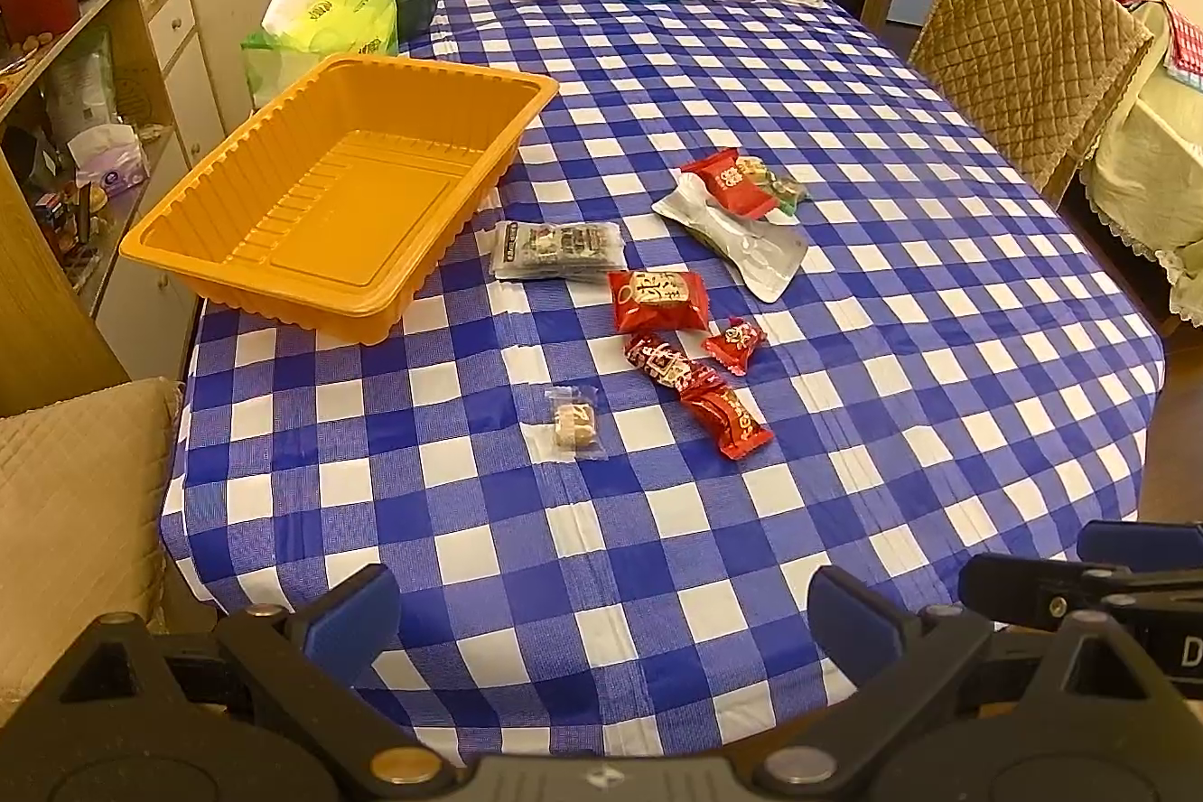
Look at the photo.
Where along the depth axis is the long red foil-wrapped candy at (648,300), counting from the camera (cm)? Format: JSON
Answer:
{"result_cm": 39.0}
Can you estimate how long the long red foil-wrapped candy at (648,300) is (cm)? Format: JSON
Answer:
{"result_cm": 5.9}
which is nearer, the green bag at (352,18) or the blue checked cloth at (955,381)
Format: JSON
Answer:
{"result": "blue checked cloth"}
would the long red foil-wrapped candy at (648,300) be more than 7 cm across
Format: JSON
Answer:
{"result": false}
How far are the long red foil-wrapped candy at (648,300) and the orange ribbed plastic tray at (322,214) from each other (cm)? Format: JSON
Answer:
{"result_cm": 25.9}
